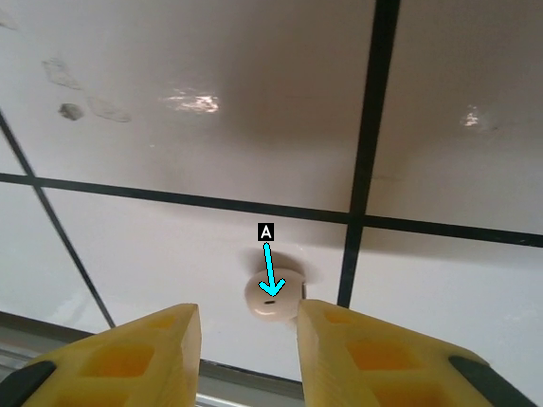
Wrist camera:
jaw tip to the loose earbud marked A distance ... 16 millimetres.
